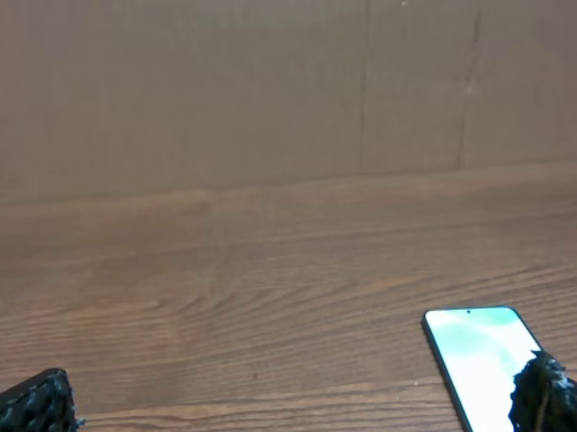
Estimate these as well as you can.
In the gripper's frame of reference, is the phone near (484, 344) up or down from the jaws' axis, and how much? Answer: 13.7cm down
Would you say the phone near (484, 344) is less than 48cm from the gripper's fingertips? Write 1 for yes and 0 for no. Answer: 1
